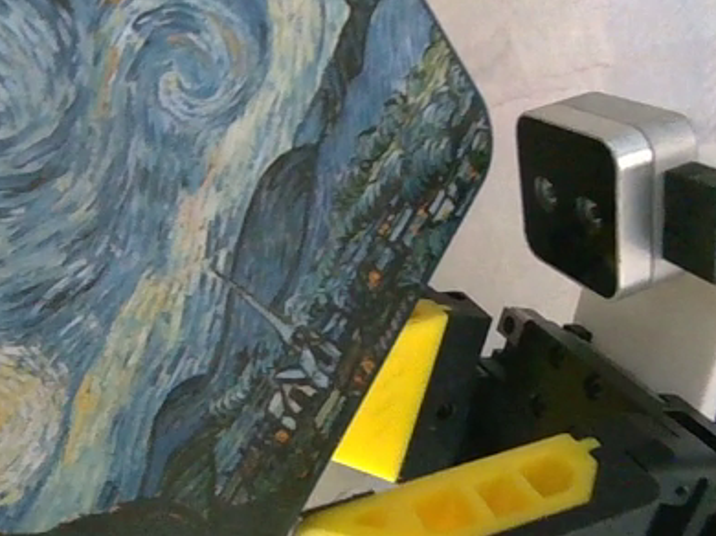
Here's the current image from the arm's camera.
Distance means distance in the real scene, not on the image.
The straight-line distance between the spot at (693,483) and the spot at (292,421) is 9 centimetres.
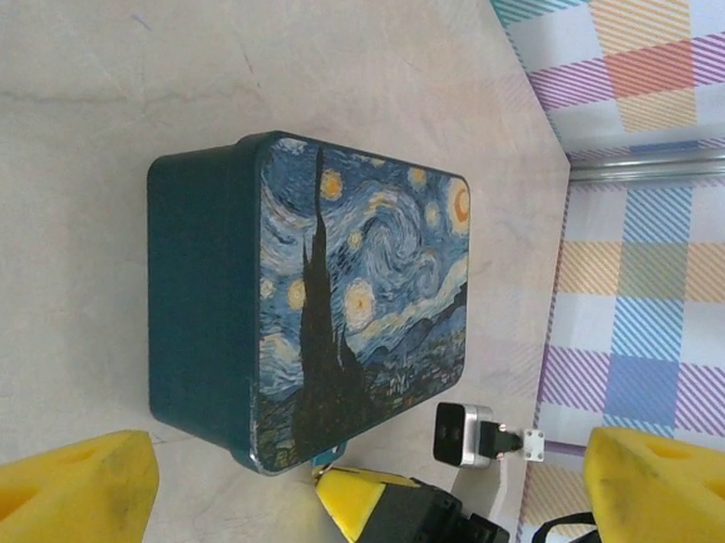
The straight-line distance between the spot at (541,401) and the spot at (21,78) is 75 centimetres.
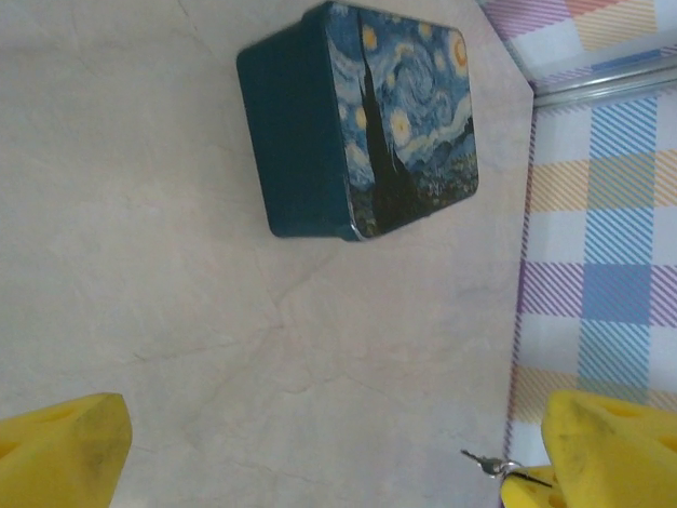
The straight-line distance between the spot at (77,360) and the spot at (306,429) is 17 centimetres.
